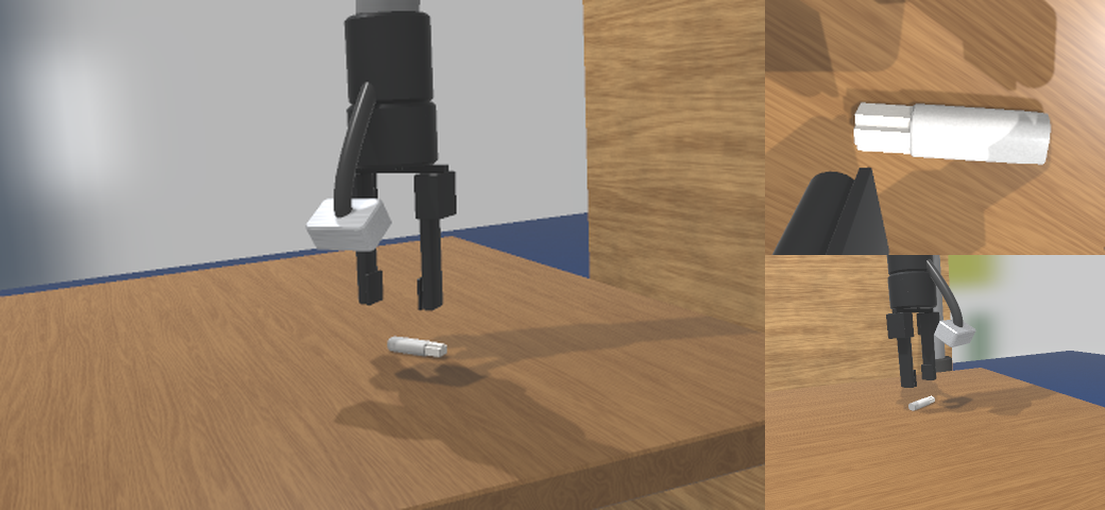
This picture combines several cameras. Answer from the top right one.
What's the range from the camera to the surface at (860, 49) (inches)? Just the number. 4.7
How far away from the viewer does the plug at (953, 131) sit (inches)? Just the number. 4.6
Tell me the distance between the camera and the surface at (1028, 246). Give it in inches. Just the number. 6.0
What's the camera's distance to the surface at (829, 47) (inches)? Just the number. 4.7
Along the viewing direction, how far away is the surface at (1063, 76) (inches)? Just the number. 4.6
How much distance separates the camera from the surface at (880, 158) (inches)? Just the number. 5.4
